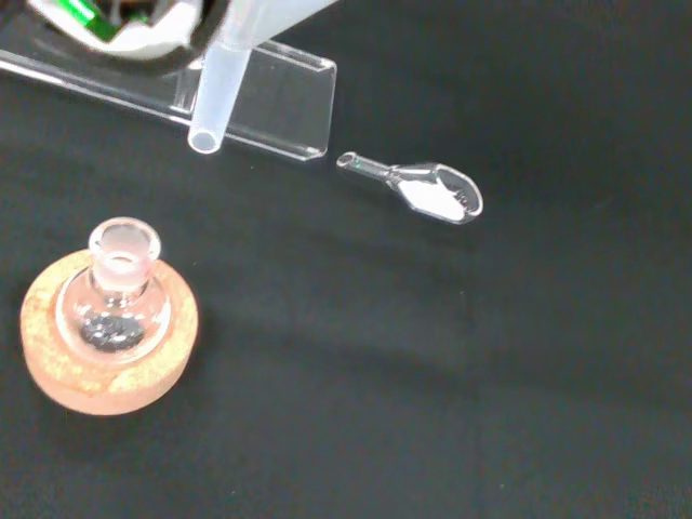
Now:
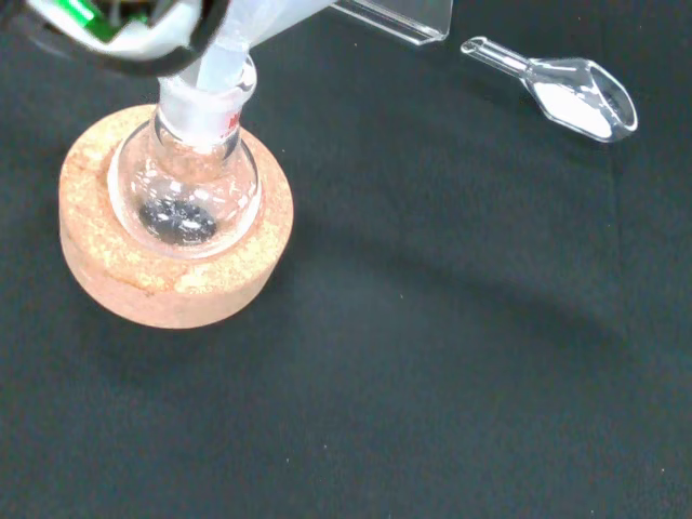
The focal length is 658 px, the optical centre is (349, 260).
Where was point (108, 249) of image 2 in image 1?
[59, 366]
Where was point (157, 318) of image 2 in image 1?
[99, 409]
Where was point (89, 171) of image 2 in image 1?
[41, 309]
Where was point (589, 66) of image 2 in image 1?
[438, 169]
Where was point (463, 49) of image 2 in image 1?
[338, 162]
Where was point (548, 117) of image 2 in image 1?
[412, 208]
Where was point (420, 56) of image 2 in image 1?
[305, 170]
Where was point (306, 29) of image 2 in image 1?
[211, 161]
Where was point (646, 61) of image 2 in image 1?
[496, 148]
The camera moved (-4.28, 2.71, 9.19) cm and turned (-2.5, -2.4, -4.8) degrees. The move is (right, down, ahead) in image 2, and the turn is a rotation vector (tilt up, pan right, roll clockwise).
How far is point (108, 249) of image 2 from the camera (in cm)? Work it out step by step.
Match in image 1: (59, 366)
Lens distortion: small
With the camera's turn undone = (59, 366) rotated by (2.5, 2.4, 4.8) degrees = (86, 312)
Parallax in y = 312 - 249 = 63 px
Pixels from centre = 312 - 260 = 52 px
Depth = (focal length · move down - pixels from centre · move ahead) / parallax = (658 · 2.71 - 52 · 9.19) / 63 = (1783.18 - 477.88) / 63 = 1305.3 / 63 = 20.7 cm
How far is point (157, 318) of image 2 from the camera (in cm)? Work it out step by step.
Match in image 1: (99, 409)
Lens distortion: small
With the camera's turn undone = (99, 409) rotated by (2.5, 2.4, 4.8) degrees = (122, 357)
Parallax in y = 357 - 318 = 39 px
Pixels from centre = 357 - 260 = 97 px
Depth = (focal length · move down - pixels from centre · move ahead) / parallax = (658 · 2.71 - 97 · 9.19) / 39 = (1783.18 - 891.43) / 39 = 891.75 / 39 = 22.9 cm
